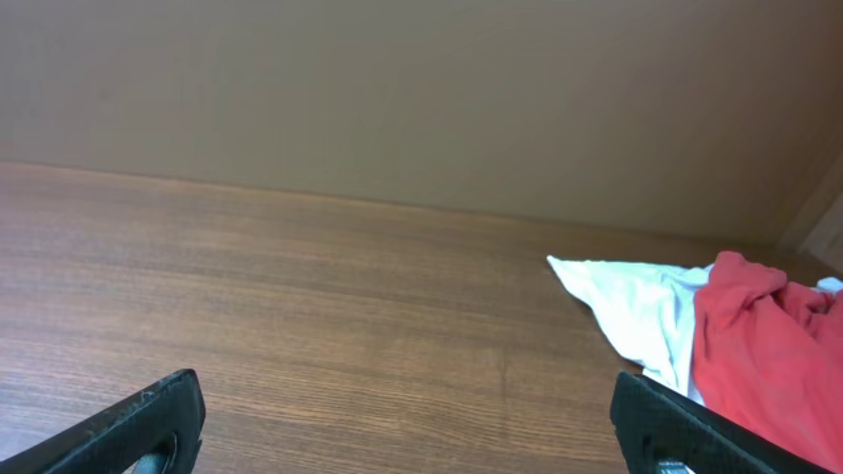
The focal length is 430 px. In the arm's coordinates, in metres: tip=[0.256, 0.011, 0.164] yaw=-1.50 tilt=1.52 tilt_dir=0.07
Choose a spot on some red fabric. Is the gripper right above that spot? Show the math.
Red fabric: at (768, 336)
Going straight down, the gripper lands: below the picture
Offset right in the picture ≈ 0.335 m
Offset up in the picture ≈ 0.236 m
Picture right, in the arm's axes = (cos(yaw), sin(yaw)) = (cos(-1.50), sin(-1.50)) = (0.071, -0.997)
Picture up, in the arm's axes = (-sin(yaw), cos(yaw)) = (0.997, 0.071)
Move = offset right × picture right + offset up × picture up = 0.335 × (0.071, -0.997) + 0.236 × (0.997, 0.071) = (0.259, -0.317) m
Goal = tip + move = (0.256, 0.011) + (0.259, -0.317) = (0.515, -0.306) m
Length of the move = √(0.259² + (-0.317)²) = 0.409 m
Lined up (within 0.02 m)? 0.409 ≥ 0.02, so no
